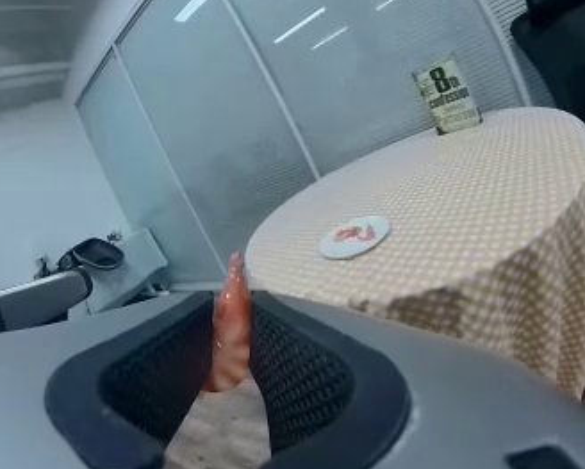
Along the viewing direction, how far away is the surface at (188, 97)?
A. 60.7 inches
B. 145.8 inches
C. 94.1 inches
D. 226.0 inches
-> A
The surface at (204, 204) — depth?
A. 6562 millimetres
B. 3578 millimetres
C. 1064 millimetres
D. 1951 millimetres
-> D
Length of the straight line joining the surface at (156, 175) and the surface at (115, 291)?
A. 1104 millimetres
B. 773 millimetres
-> A
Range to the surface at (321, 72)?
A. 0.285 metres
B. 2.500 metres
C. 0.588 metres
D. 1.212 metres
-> D
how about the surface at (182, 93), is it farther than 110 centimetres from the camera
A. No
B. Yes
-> B
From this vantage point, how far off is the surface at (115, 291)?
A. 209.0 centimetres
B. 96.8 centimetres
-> A
